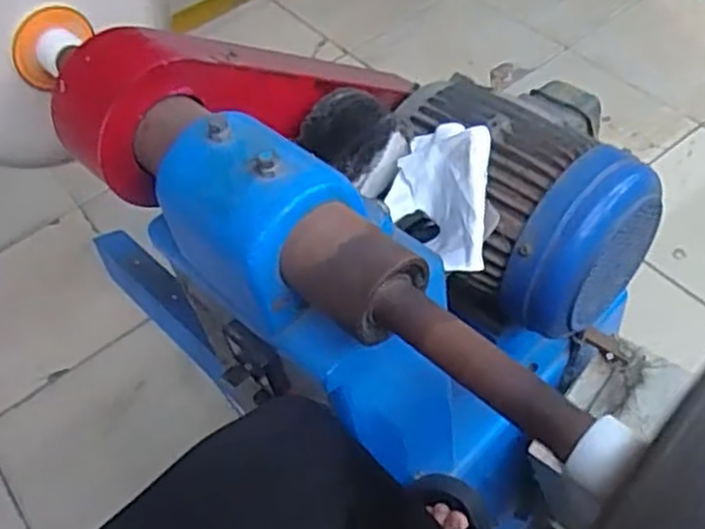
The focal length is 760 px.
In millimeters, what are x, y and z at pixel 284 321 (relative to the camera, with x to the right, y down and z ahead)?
(-53, 45, 599)

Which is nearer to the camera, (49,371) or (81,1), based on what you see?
(81,1)

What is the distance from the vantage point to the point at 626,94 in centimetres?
180.7

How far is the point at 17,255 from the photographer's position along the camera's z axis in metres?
1.72

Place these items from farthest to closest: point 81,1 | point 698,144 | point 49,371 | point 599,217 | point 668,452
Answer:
point 698,144
point 49,371
point 81,1
point 599,217
point 668,452

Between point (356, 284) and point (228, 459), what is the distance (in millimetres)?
143

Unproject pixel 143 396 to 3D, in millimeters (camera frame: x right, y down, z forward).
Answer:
(-403, 253, 1461)

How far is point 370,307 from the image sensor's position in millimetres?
521

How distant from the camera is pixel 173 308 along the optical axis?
44.02 inches

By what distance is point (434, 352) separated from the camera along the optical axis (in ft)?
1.66

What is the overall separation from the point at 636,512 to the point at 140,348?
1.31 metres

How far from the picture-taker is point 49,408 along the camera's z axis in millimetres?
1468

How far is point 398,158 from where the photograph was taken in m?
0.80

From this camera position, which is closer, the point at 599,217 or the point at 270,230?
the point at 270,230

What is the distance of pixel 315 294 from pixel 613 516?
0.945 ft

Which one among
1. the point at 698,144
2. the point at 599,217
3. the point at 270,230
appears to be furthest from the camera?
the point at 698,144

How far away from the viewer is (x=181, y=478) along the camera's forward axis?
0.49 meters

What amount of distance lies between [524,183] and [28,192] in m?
1.40

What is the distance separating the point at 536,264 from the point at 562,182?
84 millimetres

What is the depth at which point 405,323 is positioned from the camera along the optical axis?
515 millimetres

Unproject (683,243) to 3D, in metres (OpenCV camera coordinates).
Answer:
(0.664, -0.042, 1.521)

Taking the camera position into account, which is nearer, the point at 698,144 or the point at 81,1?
the point at 81,1

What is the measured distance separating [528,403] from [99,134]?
1.355ft
